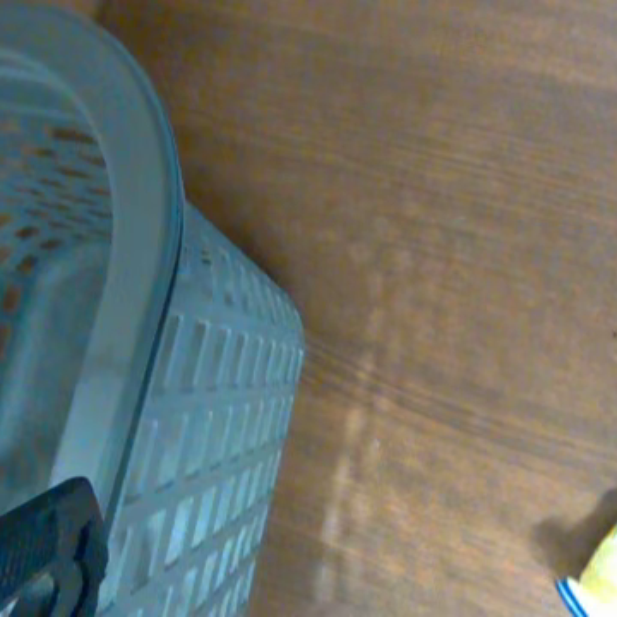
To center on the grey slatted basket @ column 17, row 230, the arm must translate left.
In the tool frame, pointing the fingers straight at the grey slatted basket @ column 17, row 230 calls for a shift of 9.8 in to the left and 1.8 in down.
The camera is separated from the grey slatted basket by 15.0 in.
